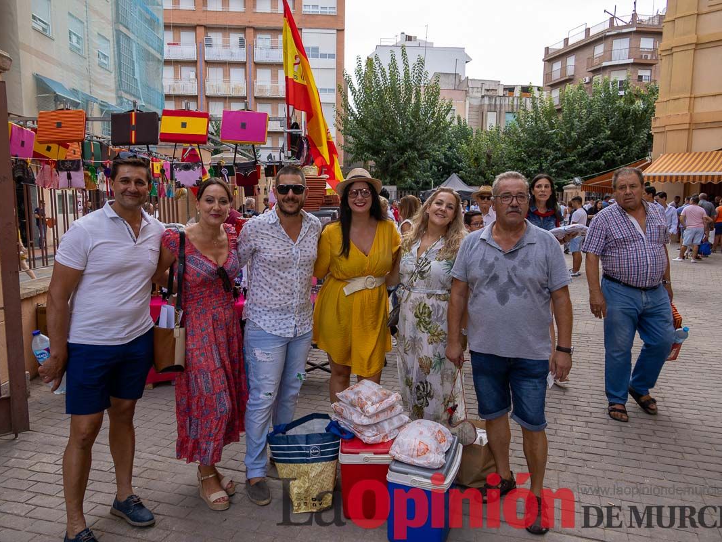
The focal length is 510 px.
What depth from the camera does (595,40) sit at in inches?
1827

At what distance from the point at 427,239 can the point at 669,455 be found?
8.09 ft

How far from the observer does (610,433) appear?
427 centimetres

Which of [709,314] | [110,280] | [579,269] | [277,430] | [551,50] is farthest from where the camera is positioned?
[551,50]

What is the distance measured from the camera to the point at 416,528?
270 centimetres

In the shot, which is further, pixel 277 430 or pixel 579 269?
pixel 579 269

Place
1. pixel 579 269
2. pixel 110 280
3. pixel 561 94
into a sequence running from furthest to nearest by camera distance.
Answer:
pixel 561 94, pixel 579 269, pixel 110 280

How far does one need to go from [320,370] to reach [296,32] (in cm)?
439

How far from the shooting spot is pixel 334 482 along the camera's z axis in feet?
10.4

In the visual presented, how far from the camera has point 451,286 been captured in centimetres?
338

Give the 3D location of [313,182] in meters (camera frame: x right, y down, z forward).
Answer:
(-0.79, -1.47, 8.45)

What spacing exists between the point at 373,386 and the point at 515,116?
30442 mm

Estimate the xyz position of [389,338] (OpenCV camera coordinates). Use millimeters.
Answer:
(206, 490, 3723)

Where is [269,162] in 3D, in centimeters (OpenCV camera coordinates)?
(-167, -197, 929)

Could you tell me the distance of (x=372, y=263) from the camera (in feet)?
11.6

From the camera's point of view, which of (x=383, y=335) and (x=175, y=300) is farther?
(x=383, y=335)

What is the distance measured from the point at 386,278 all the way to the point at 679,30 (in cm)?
2076

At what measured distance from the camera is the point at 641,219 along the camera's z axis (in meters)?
4.29

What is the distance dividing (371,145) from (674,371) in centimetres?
1816

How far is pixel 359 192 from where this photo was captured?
3573 mm

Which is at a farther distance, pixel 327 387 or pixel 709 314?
pixel 709 314

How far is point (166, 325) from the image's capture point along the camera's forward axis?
2965mm

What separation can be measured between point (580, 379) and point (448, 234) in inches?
123
